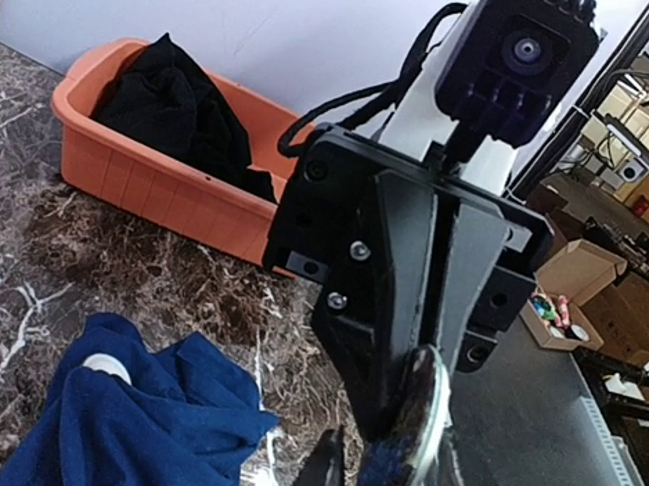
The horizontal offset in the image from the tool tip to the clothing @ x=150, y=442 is 5.8 inches to the left.
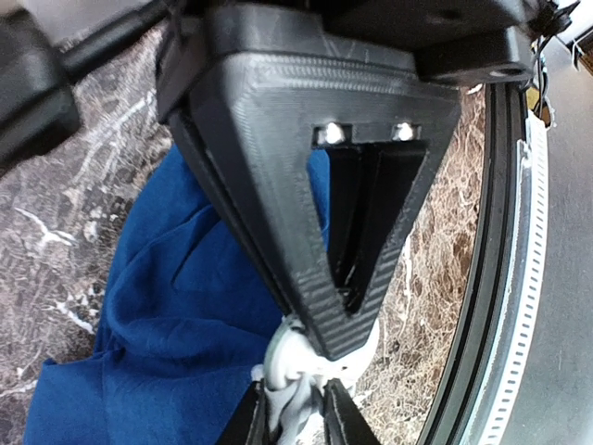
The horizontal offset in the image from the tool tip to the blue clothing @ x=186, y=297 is 2.8 inches to the left.
